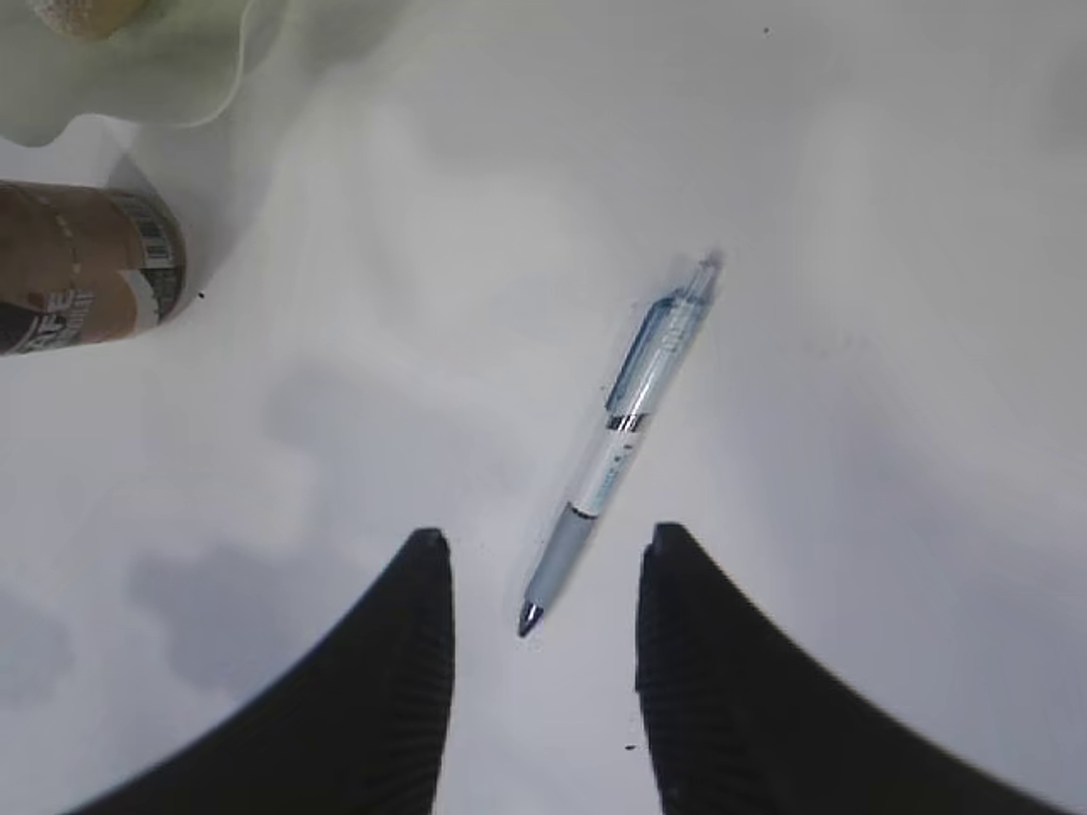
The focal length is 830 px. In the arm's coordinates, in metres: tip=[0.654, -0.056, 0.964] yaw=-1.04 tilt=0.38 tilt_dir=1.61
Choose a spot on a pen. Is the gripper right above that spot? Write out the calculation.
Pen: at (673, 318)
Spot straight below the gripper: (693, 335)
Gap right in the image ~ -0.006 m
Gap up in the image ~ 0.005 m
Image right, in the arm's axes = (cos(yaw), sin(yaw)) = (cos(-1.04), sin(-1.04)) = (0.506, -0.862)
Image up, in the arm's axes = (-sin(yaw), cos(yaw)) = (0.862, 0.506)
Move = gap right * image right + gap up * image up = -0.006 * (0.506, -0.862) + 0.005 * (0.862, 0.506) = (0.001, 0.008) m
Target = tip + move = (0.654, -0.056) + (0.001, 0.008) = (0.655, -0.048) m
Length of the move = sqrt(0.001**2 + 0.008**2) = 0.008 m
Lined up (within 0.02 m)? 0.008 < 0.02, so yes
